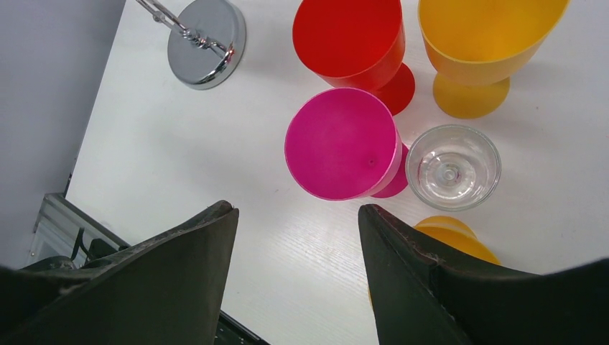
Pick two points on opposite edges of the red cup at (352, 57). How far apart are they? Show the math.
Real span: about 7.9 cm
Endpoints: (299, 57), (402, 57)
Span in pixels = 402 - 299 = 103 px
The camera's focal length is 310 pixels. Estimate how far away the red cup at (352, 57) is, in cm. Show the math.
Distance = focal length * real span / span in pixels = 310 * 7.9 / 103 = 23.8 cm
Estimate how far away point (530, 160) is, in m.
0.311
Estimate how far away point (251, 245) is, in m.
0.439
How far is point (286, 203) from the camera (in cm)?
42.1
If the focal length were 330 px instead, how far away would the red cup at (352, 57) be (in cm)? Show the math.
Distance = focal length * real span / span in pixels = 330 * 7.9 / 103 = 25.3 cm
